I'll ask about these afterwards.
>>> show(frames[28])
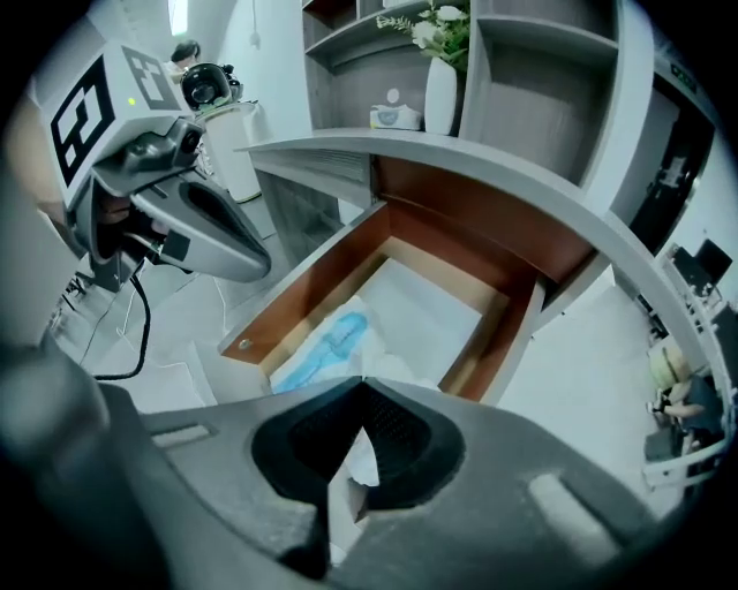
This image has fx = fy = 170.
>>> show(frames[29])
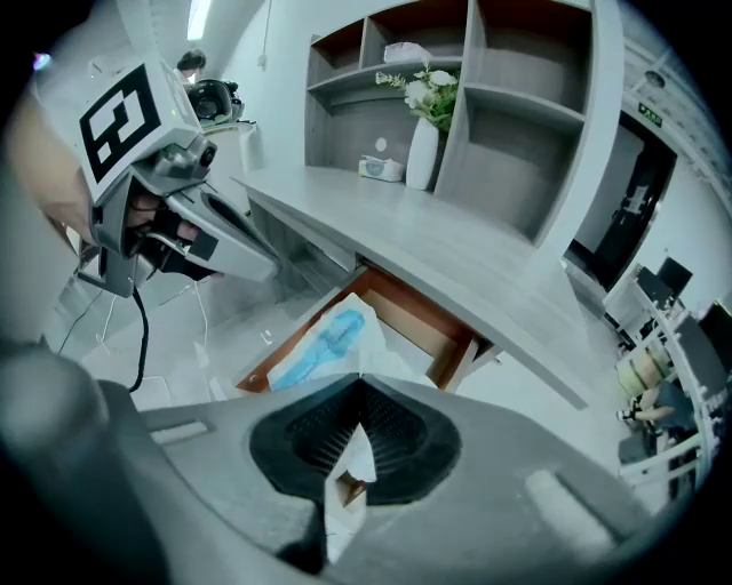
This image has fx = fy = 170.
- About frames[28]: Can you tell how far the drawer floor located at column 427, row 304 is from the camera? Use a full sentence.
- The camera depth at the drawer floor located at column 427, row 304 is 0.134 metres.
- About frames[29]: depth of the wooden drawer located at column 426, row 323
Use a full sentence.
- From the lens, the wooden drawer located at column 426, row 323 is about 0.203 metres away.
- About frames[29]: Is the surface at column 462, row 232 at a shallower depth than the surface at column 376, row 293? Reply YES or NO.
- YES
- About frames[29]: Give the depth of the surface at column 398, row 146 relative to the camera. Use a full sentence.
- Measured from the camera, the surface at column 398, row 146 is 0.374 metres away.
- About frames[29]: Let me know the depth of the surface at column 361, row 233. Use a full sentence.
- The z-distance from the camera to the surface at column 361, row 233 is 0.148 metres.
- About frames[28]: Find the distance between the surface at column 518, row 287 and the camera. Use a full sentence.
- The surface at column 518, row 287 has a depth from the camera of 0.115 metres.
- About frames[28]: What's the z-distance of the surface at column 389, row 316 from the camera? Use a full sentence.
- The z-distance from the camera to the surface at column 389, row 316 is 0.134 metres.
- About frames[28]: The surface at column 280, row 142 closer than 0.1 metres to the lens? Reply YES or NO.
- NO
